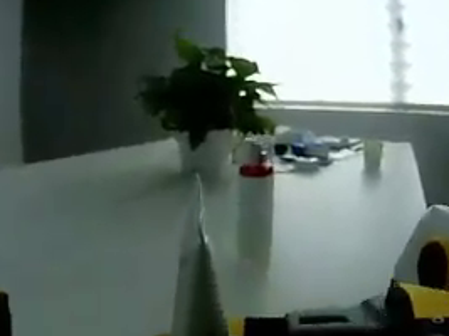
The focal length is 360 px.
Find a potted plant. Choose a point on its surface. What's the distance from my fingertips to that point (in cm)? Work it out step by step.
Where the fingertips would meet: pixel (188, 270), depth ≈ 12.4 cm
Potted plant: pixel (206, 103), depth ≈ 88.5 cm
Forward = object depth - fingertip depth = 88.5 - 12.4 = 76.1 cm
Right of the fingertips ≈ 2.9 cm
Down from the fingertips ≈ -12.5 cm
Distance = sqrt(forward^2 + right^2 + down^2) = sqrt(76.1^2 + 2.9^2 + (-12.5)^2) = 77.2 cm
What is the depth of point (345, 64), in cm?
210.4
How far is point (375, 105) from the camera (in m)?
2.028
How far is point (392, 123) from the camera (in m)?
1.938
